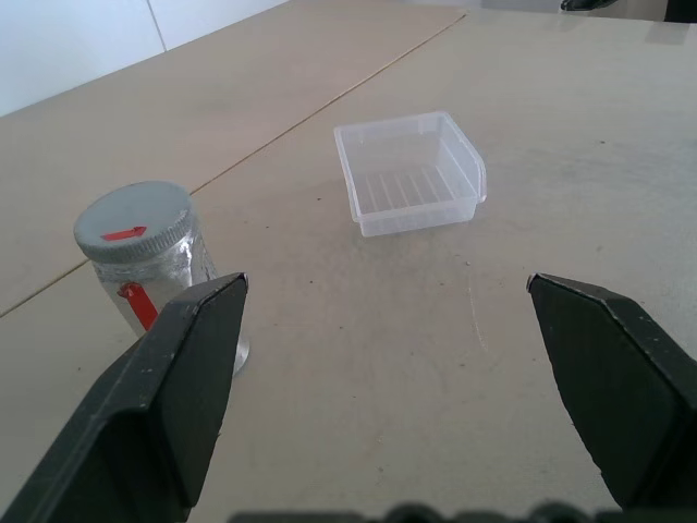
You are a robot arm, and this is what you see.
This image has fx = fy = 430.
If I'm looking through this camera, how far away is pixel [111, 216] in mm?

Roughly 186 millimetres

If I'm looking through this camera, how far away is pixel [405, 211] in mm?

Roughly 304 millimetres

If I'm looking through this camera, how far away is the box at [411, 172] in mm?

Roughly 370 millimetres

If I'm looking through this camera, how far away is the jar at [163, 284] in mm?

Roughly 195 millimetres

